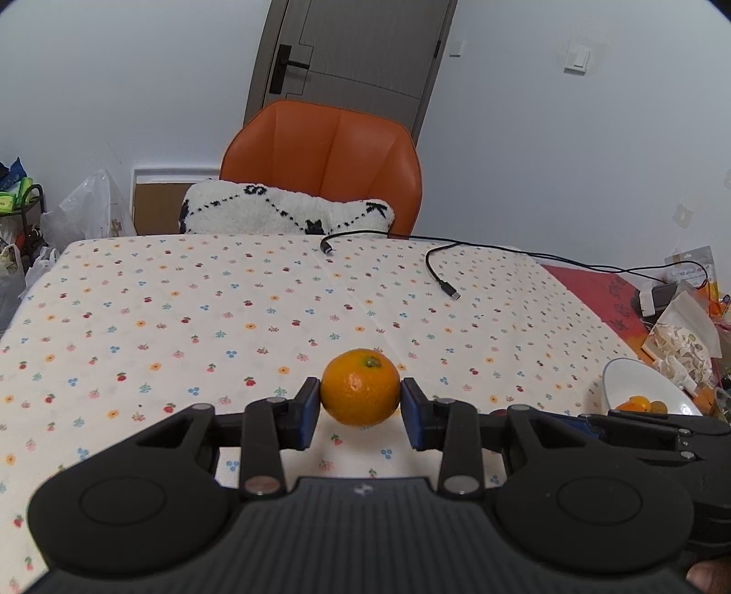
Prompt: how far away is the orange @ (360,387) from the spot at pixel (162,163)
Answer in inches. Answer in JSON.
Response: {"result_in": 61.6}

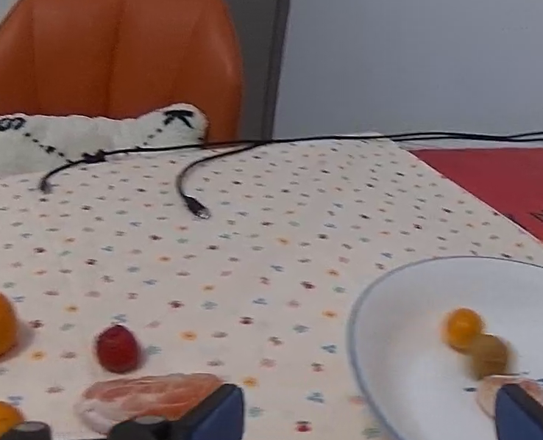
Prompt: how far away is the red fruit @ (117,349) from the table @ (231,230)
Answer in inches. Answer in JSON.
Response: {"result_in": 6.8}

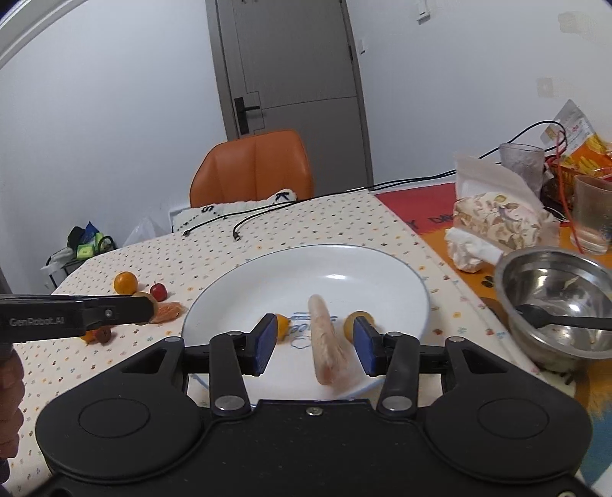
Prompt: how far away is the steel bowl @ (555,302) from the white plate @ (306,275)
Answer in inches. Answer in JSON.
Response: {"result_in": 10.3}

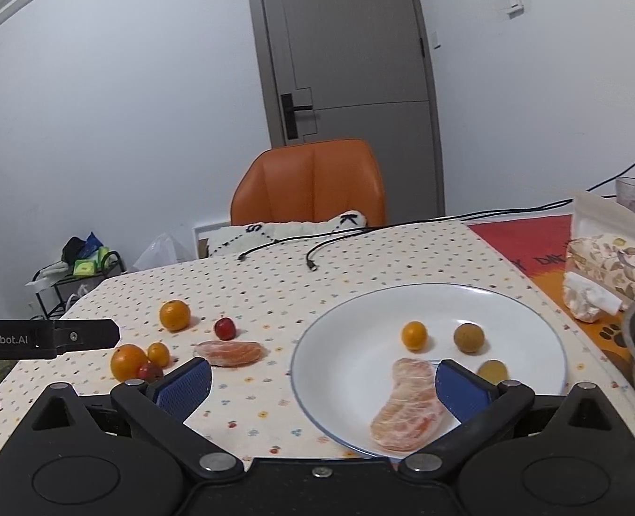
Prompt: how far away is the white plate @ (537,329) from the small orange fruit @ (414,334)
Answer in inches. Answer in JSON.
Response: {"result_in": 4.2}

